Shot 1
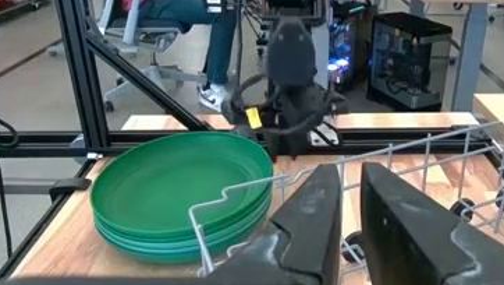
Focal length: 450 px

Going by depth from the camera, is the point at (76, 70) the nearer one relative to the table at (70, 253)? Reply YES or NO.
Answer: NO
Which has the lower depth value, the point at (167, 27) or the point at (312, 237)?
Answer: Should be the point at (312, 237).
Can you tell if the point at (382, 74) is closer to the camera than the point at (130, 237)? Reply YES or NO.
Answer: NO
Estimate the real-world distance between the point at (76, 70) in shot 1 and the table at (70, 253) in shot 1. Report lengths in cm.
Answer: It's about 33.0 centimeters.
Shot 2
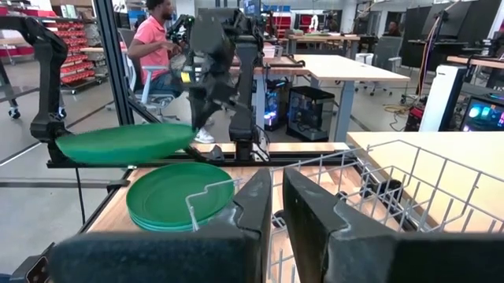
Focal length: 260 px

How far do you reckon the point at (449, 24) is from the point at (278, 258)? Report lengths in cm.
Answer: Close to 454.6 centimeters.
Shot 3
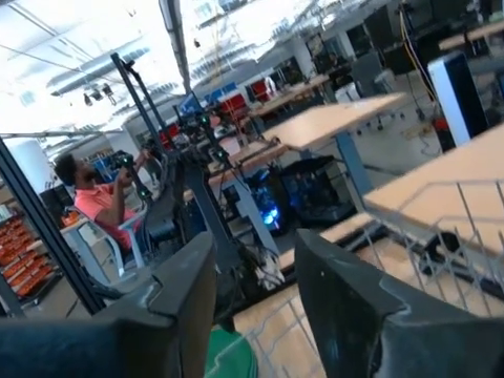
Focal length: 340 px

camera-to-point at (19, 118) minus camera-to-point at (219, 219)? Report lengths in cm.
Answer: The point at (19, 118) is 386.0 centimeters farther back.
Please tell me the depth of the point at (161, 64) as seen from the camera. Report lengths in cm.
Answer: Looks like 517.5 centimeters.
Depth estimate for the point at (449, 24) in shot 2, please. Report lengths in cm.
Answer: Close to 360.2 centimeters.
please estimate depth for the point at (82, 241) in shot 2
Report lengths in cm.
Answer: Looks like 3.7 centimeters.
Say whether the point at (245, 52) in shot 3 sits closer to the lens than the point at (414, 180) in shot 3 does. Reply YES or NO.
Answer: NO
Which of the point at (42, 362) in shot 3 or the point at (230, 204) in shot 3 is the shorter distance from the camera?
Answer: The point at (42, 362) in shot 3, it seems.
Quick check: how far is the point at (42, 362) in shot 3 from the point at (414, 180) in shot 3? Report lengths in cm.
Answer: I'd say 120.4 centimeters.
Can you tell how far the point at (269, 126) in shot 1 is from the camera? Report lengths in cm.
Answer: 61.6 centimeters.
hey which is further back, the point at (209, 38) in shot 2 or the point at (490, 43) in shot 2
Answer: The point at (490, 43) in shot 2.
